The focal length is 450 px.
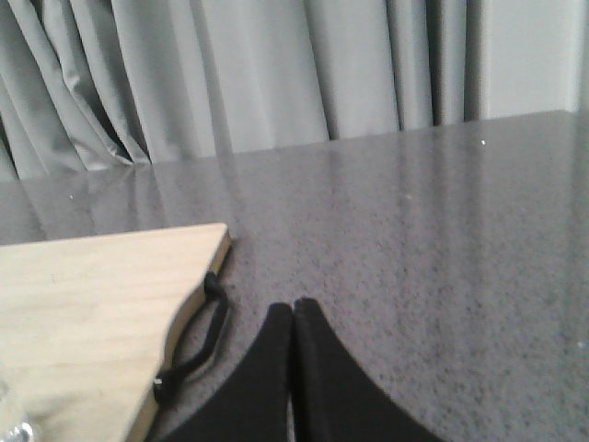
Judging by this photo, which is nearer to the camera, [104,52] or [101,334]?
[101,334]

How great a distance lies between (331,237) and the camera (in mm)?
389

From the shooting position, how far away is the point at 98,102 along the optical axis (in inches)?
27.31

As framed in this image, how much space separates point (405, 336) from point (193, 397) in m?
0.12

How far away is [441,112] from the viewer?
0.70 m

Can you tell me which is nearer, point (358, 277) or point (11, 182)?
point (358, 277)

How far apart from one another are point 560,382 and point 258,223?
288mm

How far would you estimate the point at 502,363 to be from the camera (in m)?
0.23

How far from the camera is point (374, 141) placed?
0.67 meters

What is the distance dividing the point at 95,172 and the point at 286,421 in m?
0.74

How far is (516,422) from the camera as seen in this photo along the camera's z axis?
0.640 ft

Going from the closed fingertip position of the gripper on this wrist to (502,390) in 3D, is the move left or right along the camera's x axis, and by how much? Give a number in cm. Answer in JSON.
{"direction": "right", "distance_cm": 9.4}

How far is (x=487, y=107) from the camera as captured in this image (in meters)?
0.69

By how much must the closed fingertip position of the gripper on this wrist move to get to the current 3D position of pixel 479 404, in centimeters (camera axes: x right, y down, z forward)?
(8.2, 5.6, 8.9)

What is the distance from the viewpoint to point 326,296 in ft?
1.00

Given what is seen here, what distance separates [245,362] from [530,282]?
259 millimetres

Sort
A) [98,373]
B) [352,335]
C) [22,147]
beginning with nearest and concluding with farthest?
[98,373], [352,335], [22,147]

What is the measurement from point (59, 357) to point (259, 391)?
0.744 feet

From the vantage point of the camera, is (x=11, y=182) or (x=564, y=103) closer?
(x=564, y=103)

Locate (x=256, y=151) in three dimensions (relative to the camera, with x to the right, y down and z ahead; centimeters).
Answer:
(-6.6, -9.5, 71.7)

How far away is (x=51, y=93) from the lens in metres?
0.69

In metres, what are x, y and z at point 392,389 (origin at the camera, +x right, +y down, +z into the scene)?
(0.046, 0.087, 0.221)

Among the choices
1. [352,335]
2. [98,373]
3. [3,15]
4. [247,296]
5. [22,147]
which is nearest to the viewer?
[98,373]

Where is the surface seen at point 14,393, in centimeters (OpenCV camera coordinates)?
(-14.5, 9.3, 23.1)

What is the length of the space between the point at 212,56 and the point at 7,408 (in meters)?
0.59

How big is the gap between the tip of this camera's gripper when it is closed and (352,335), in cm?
15.5

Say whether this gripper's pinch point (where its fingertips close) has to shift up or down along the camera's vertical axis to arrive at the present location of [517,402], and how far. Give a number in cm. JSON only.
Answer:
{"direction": "down", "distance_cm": 5.4}
